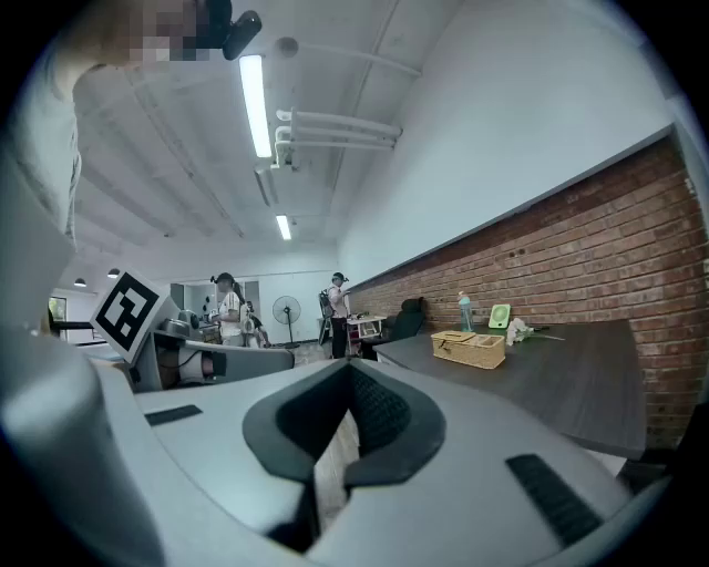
Operator: Which has the larger distance to the camera, the spot at pixel (296, 153) or the spot at pixel (353, 178)?
Robot: the spot at pixel (353, 178)
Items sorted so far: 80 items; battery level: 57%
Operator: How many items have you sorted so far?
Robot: I have sorted 80 items so far.
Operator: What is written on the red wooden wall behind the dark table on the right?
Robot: Nothing; it's brick, not wood.
Operator: 0.99 m: is the box at (468, 347) farther than that from the camera?
Robot: no
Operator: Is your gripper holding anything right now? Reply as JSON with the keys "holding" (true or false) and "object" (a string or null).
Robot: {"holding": false, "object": null}
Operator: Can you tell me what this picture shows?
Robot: It shows a wide view over an open gripper of a white-ceilinged room with a partly brick wall, a dark table with a wicker basket and a few other items on it, and people standing in the background.
Operator: Can you tell me whether the spot at pixel (298, 350) or the spot at pixel (370, 317) is closer to the camera?
Robot: the spot at pixel (370, 317)
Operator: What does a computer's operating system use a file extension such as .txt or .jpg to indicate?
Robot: The type of file.
